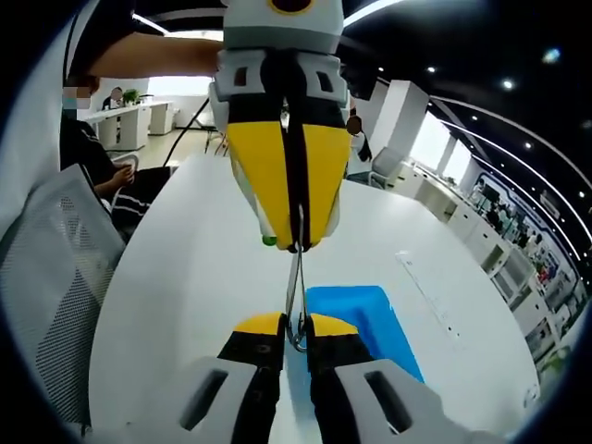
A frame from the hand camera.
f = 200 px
Is the separation between the surface at (344, 235) and the camera under 30 centimeters? Answer: nope
How far from the camera would you say the surface at (312, 97) is? In centimeters, please. No need to be exact. Answer: 8
Which sits closer to the camera, the surface at (186, 200) or the surface at (228, 190), in this frame? Answer: surface at (186, 200)
What is the direct line distance between the surface at (250, 159) and the surface at (184, 240)? In centimeters, please. No need to be exact. Answer: 28
Figure out whether the surface at (184, 240) or the surface at (250, 159) is nearer the camera. Answer: surface at (250, 159)
